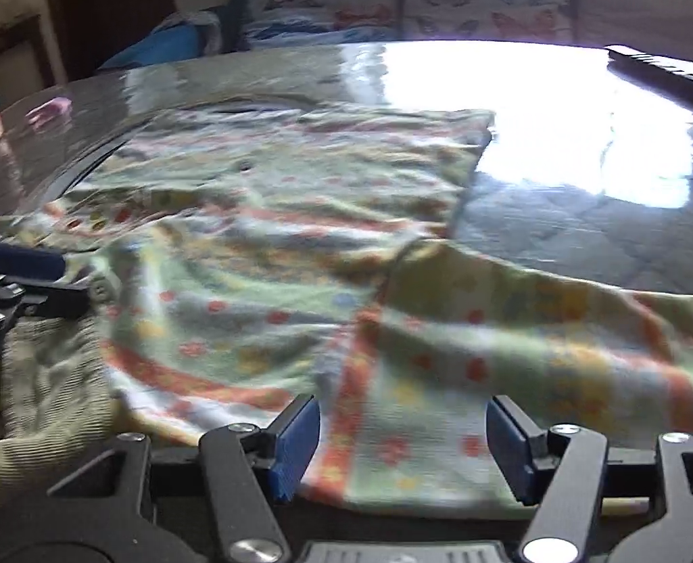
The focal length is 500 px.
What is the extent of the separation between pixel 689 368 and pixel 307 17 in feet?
6.061

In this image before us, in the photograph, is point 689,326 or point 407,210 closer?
point 689,326

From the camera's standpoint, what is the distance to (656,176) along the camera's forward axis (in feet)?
0.988

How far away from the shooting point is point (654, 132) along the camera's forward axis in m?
0.353

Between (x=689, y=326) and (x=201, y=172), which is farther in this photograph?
(x=201, y=172)

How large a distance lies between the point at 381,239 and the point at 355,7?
1716 mm

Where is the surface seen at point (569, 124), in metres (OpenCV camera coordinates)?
(0.182, -0.131, 0.372)

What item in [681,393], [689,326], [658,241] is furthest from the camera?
[658,241]

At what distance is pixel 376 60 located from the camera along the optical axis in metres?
0.546

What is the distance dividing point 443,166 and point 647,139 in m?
0.187

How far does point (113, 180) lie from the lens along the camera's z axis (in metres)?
0.397

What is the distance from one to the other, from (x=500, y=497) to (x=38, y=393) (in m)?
0.213

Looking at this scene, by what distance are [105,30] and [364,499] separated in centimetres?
308.8

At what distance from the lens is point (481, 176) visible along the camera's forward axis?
319 mm

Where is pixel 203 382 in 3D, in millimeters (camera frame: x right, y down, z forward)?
(-63, 44, 210)

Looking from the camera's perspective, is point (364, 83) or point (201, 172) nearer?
point (201, 172)

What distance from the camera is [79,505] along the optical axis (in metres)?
0.062

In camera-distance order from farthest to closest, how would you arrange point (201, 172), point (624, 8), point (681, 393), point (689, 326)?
1. point (624, 8)
2. point (201, 172)
3. point (689, 326)
4. point (681, 393)

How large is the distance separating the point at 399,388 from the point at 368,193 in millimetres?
149

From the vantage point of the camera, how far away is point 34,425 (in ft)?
0.635

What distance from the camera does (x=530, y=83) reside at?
45.1cm

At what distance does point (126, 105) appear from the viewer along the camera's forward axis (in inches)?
22.16

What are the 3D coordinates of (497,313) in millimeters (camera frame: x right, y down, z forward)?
(68, 15, 220)
